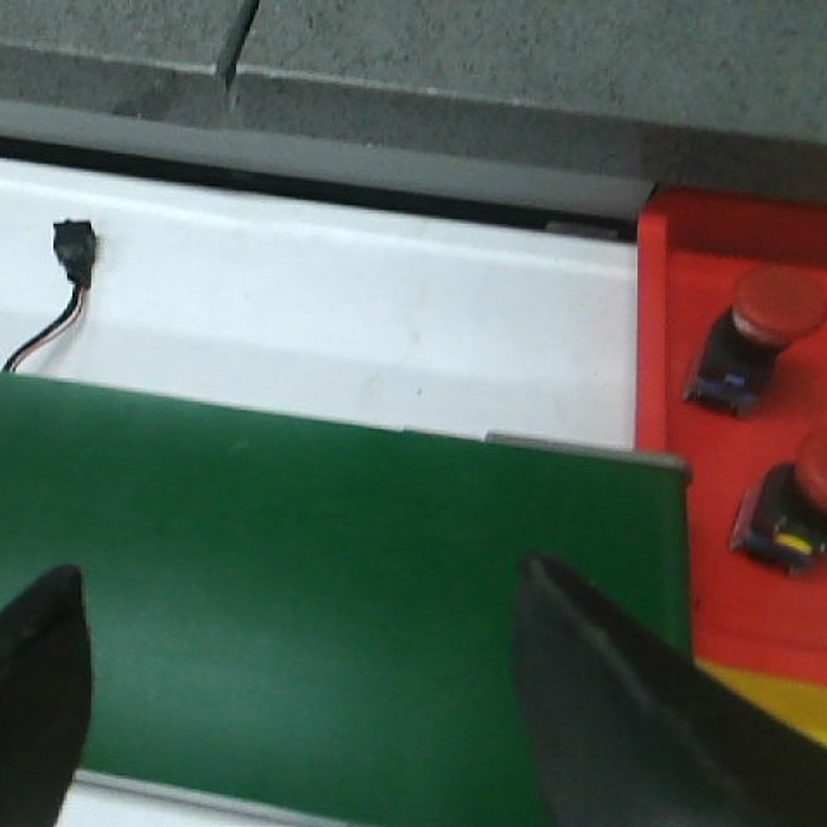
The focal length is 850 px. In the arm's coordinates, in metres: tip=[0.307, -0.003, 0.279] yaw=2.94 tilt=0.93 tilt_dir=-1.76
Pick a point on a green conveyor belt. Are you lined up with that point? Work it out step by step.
Green conveyor belt: pixel (304, 581)
Where the gripper would land if lowered straight down: (338, 808)
Error right in the image ≈ -0.009 m
Error up in the image ≈ 0.075 m
Image right, in the arm's axes = (cos(yaw), sin(yaw)) = (cos(2.94), sin(2.94)) = (-0.980, 0.200)
Image up, in the arm's axes = (-sin(yaw), cos(yaw)) = (-0.200, -0.980)
Move = error right × image right + error up × image up = -0.009 × (-0.980, 0.200) + 0.075 × (-0.200, -0.980) = (-0.006, -0.075) m
Goal = tip + move = (0.307, -0.003) + (-0.006, -0.075) = (0.301, -0.078) m
Length of the move = √((-0.006)² + (-0.075)²) = 0.075 m
Lined up (within 0.02 m)? 0.075 ≥ 0.02, so no
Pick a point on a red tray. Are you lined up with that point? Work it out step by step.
Red tray: pixel (762, 619)
Where the gripper would land if lowered straight down: (338, 808)
Error right in the image ≈ 0.183 m
Error up in the image ≈ 0.077 m
Image right, in the arm's axes = (cos(yaw), sin(yaw)) = (cos(2.94), sin(2.94)) = (-0.980, 0.200)
Image up, in the arm's axes = (-sin(yaw), cos(yaw)) = (-0.200, -0.980)
Move = error right × image right + error up × image up = 0.183 × (-0.980, 0.200) + 0.077 × (-0.200, -0.980) = (-0.195, -0.039) m
Goal = tip + move = (0.307, -0.003) + (-0.195, -0.039) = (0.112, -0.042) m
Length of the move = √((-0.195)² + (-0.039)²) = 0.199 m
Lined up (within 0.02 m)? 0.199 ≥ 0.02, so no
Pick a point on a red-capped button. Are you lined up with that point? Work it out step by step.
Red-capped button: pixel (824, 455)
Where the gripper would land if lowered straight down: (338, 808)
Error right in the image ≈ 0.189 m
Error up in the image ≈ 0.116 m
Image right, in the arm's axes = (cos(yaw), sin(yaw)) = (cos(2.94), sin(2.94)) = (-0.980, 0.200)
Image up, in the arm's axes = (-sin(yaw), cos(yaw)) = (-0.200, -0.980)
Move = error right × image right + error up × image up = 0.189 × (-0.980, 0.200) + 0.116 × (-0.200, -0.980) = (-0.208, -0.076) m
Goal = tip + move = (0.307, -0.003) + (-0.208, -0.076) = (0.099, -0.079) m
Length of the move = √((-0.208)² + (-0.076)²) = 0.221 m
Lined up (within 0.02 m)? 0.221 ≥ 0.02, so no
